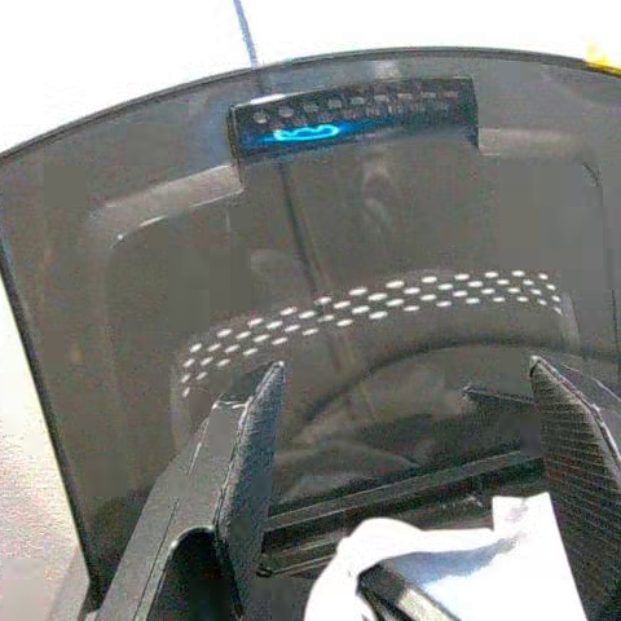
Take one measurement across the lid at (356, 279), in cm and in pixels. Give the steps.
Actual span ≈ 28.6 cm
Edges: (294, 62), (412, 475)
Apparent span = √((412 − 294)² + (475 − 62)²) = 430 px
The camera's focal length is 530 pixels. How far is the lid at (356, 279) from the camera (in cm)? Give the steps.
Distance from the camera = focal length × actual span ÷ apparent span = 530 × 28.6 ÷ 430 = 35.3 cm
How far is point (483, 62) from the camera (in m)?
0.321
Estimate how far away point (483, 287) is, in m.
0.363
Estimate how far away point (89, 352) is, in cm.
31.6
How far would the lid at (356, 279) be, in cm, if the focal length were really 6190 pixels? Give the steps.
Distance from the camera = focal length × actual span ÷ apparent span = 6190 × 28.6 ÷ 430 = 411.7 cm
